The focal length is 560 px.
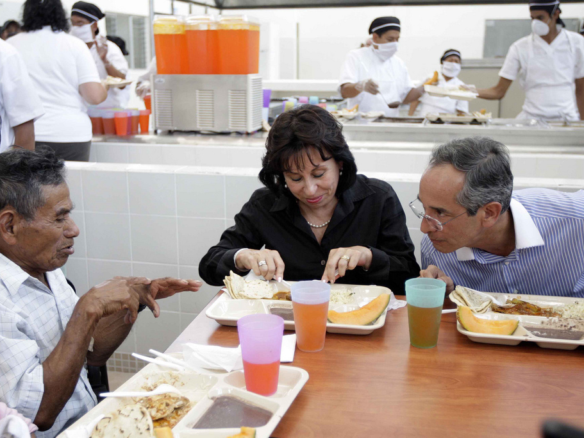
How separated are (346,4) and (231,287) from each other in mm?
3293

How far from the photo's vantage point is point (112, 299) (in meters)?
1.34

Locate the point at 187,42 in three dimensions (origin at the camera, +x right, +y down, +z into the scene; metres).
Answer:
(-0.65, -1.11, 3.51)

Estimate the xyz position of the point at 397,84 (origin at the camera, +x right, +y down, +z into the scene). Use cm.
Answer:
(93, -119, 499)

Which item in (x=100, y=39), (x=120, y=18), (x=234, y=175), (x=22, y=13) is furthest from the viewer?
(x=120, y=18)

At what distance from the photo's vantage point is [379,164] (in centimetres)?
313

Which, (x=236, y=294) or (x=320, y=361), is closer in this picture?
(x=320, y=361)

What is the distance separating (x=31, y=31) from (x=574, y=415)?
330cm

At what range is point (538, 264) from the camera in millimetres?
1747

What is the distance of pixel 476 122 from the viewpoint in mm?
3623

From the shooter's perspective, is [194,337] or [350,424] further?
[194,337]

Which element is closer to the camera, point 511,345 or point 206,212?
point 511,345

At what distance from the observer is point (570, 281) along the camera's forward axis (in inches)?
69.0

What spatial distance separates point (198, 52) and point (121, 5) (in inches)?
168

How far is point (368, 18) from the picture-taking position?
8.94 metres

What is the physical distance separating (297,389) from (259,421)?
4.3 inches

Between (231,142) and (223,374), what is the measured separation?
2.33 meters

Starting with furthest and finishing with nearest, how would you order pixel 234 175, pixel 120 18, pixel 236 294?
pixel 120 18, pixel 234 175, pixel 236 294

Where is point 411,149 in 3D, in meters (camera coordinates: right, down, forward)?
(0.68, -0.39, 3.19)

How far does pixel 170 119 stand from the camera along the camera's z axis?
363cm

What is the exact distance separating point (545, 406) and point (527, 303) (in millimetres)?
492

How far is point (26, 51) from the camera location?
3200 millimetres

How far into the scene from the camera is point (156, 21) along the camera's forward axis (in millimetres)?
3456
